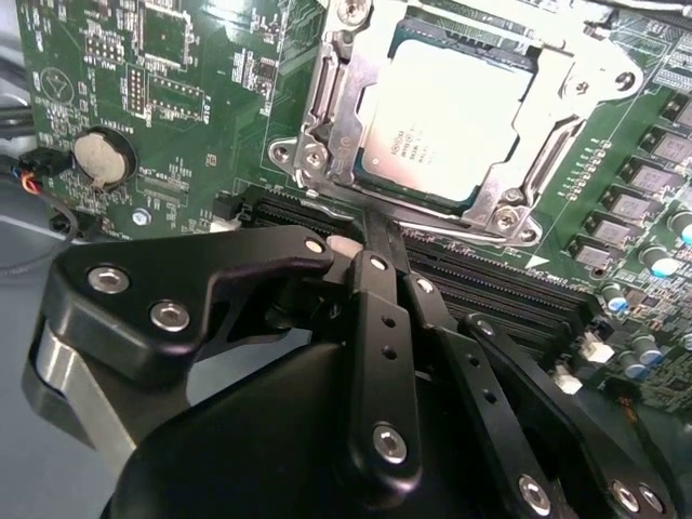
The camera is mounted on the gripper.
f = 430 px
Which of these two is further from the camera: the point at (588,366), the point at (527,489)?
A. the point at (527,489)
B. the point at (588,366)
Answer:
B
Which of the point at (534,386) and the point at (226,41) is at the greater distance from the camera?
A. the point at (534,386)
B. the point at (226,41)
Answer:
B
How far does the point at (142,303) lie from the point of view of this shot?
A. 206 mm
B. 120 mm
C. 70 mm
Answer:
C
the depth at the point at (460,229)?
A. 73 mm
B. 158 mm
C. 34 mm
D. 15 mm
Answer:
B
is the point at (184,493) closer than 100 mm to the camera
A. Yes
B. No
Answer:
A
